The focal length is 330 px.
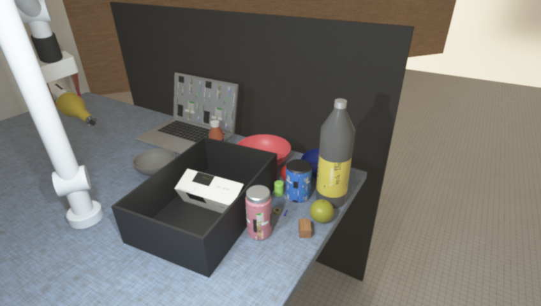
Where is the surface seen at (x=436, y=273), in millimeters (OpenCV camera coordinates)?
(888, 646, 1773)

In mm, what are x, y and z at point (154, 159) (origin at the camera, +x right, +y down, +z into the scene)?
(-405, 23, 1162)

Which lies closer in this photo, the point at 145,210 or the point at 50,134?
the point at 50,134

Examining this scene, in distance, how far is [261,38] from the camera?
1402 mm

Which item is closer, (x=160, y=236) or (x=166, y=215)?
(x=160, y=236)

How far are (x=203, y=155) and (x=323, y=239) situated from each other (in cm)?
47.8

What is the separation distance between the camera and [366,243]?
5.266ft

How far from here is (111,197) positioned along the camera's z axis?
3.294ft

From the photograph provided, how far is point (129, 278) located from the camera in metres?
0.75

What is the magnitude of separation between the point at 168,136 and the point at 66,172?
52.4cm

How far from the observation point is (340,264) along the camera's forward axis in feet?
5.78

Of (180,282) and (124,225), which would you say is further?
(124,225)

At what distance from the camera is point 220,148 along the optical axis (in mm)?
1063

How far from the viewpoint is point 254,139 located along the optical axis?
1.21 metres

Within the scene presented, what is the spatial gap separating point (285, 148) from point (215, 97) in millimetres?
378

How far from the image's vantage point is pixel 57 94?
1.10 meters

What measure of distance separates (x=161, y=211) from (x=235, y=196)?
0.23 m

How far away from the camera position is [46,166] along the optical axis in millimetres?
1159

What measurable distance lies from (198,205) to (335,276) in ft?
3.61

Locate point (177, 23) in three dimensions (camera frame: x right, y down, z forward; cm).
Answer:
(-44.9, -62.8, 160.7)

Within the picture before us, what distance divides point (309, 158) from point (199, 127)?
515 mm

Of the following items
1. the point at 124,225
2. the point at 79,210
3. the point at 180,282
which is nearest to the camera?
the point at 180,282

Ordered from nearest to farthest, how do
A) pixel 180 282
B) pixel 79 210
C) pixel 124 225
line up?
1. pixel 180 282
2. pixel 124 225
3. pixel 79 210
